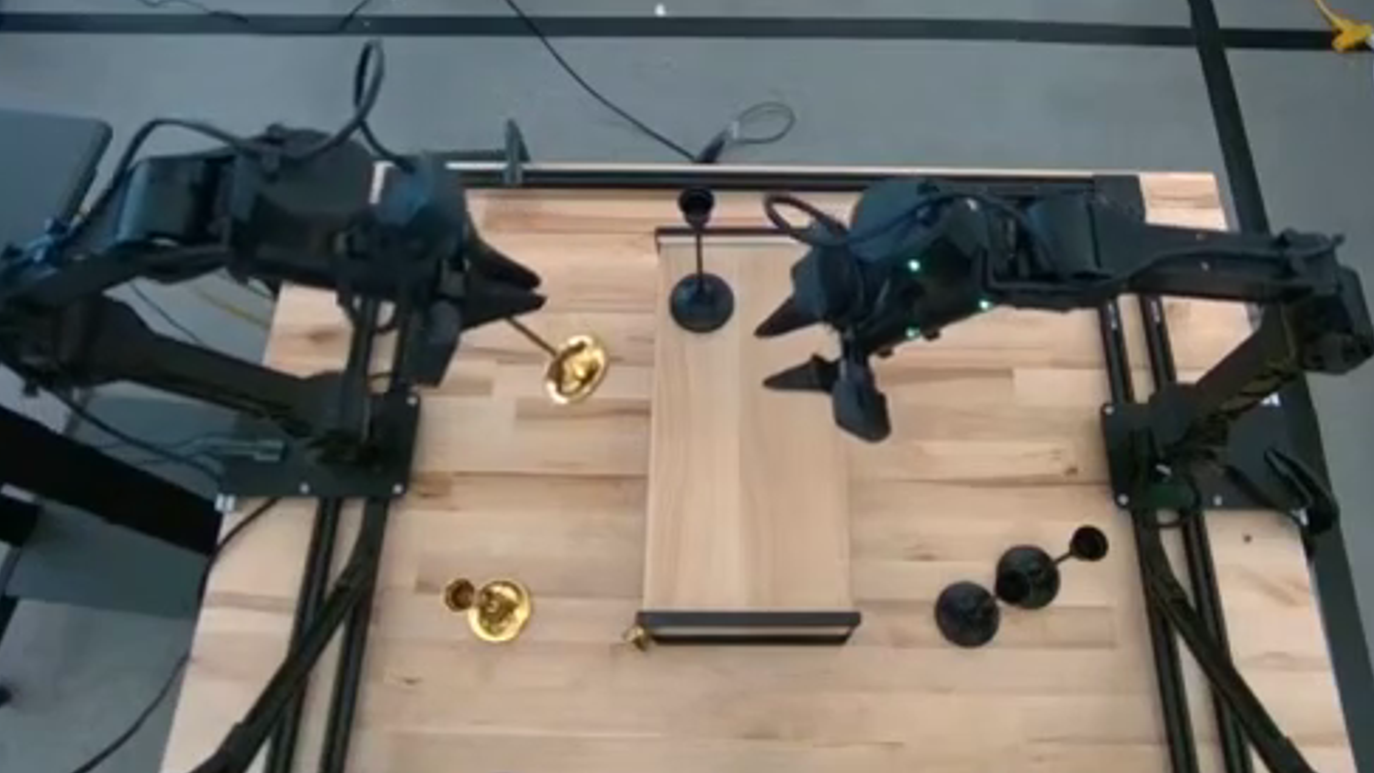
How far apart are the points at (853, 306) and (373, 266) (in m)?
0.331
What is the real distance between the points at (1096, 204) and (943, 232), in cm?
11.8
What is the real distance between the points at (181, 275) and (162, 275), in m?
0.012
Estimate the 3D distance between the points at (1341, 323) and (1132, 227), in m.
0.176
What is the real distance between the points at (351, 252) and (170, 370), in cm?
30.6
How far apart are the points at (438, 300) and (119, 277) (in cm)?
22.1
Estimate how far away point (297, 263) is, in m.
0.594
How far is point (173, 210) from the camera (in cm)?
55.4
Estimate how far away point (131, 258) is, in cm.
55.0
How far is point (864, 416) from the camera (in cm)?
63.5
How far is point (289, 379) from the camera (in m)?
0.878
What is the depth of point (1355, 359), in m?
0.667
